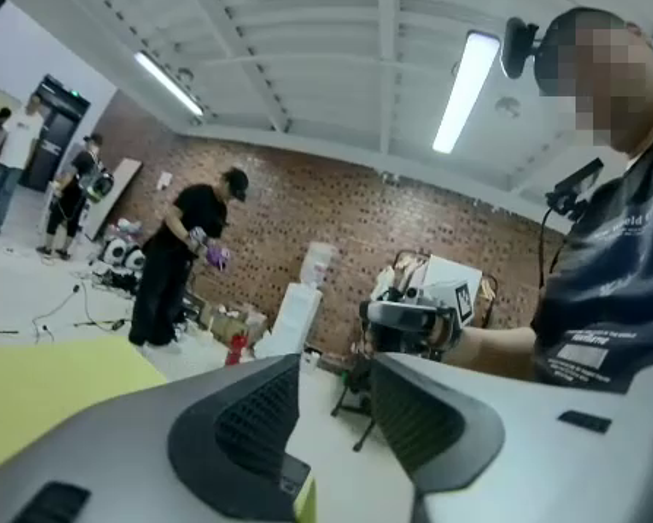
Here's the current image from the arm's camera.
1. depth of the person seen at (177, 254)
1.45 metres
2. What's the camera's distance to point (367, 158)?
2.54 metres
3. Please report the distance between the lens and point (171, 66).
1.97 metres
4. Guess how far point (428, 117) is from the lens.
1.88 metres
